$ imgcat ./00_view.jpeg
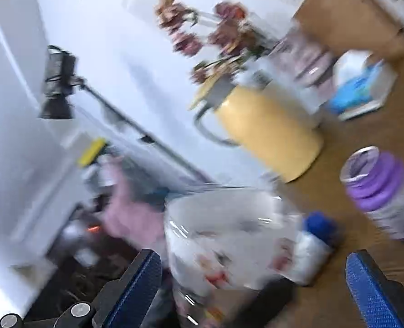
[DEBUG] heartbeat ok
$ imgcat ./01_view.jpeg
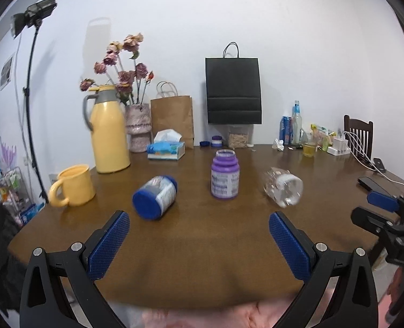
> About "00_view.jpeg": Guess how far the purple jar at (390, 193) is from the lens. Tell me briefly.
Close to 0.20 m.
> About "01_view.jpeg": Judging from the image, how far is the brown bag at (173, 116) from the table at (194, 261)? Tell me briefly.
0.69 m or so.
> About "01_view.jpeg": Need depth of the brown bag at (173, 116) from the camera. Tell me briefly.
Looks like 0.77 m.
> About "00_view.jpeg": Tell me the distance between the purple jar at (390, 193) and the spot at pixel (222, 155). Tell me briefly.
Just about 1.45 m.
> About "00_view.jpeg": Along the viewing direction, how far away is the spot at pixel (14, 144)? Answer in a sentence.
Its depth is about 2.74 m.
